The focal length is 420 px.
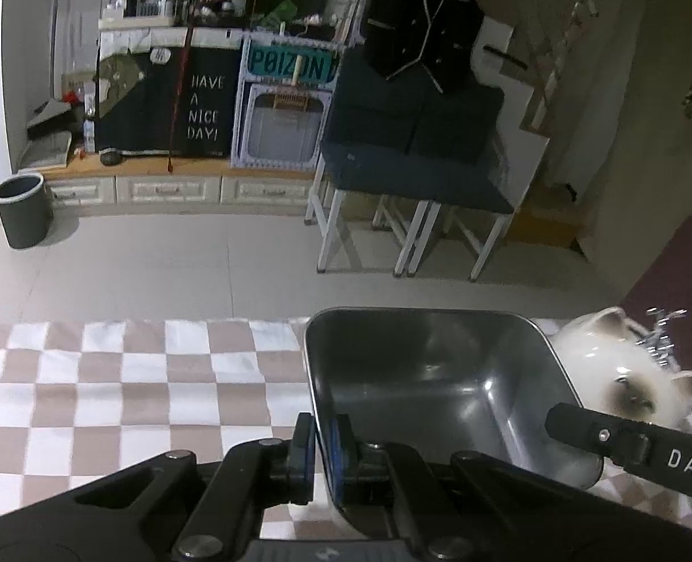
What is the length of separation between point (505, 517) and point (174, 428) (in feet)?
0.924

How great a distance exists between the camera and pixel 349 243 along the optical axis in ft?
6.484

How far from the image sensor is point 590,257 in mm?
2555

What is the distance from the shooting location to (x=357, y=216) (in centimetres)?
208.2

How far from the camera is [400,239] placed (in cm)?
181.4

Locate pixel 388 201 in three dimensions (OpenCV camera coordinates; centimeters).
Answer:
(19.7, -36.8, 194.3)

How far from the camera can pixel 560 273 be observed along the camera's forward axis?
2333 mm

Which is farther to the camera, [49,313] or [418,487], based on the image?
[49,313]

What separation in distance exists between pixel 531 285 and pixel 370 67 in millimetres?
1362

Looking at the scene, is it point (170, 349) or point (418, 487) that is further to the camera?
point (170, 349)

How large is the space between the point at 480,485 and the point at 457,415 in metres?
0.152

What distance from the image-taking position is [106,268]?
1.477 m

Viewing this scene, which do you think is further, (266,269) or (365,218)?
(365,218)

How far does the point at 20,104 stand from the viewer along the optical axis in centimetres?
135.3

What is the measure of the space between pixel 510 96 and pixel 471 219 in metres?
0.664

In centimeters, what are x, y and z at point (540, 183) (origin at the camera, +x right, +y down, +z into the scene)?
(135.6, -70.5, 269.1)

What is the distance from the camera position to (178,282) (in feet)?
4.982

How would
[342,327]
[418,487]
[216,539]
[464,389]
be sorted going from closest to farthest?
[216,539] → [418,487] → [342,327] → [464,389]

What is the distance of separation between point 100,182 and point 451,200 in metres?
1.495

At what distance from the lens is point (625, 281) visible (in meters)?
2.240

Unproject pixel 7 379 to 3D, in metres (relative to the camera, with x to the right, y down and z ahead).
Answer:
(-0.285, 0.075, 0.266)

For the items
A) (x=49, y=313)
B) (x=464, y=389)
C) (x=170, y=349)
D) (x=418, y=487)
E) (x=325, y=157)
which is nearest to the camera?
(x=418, y=487)
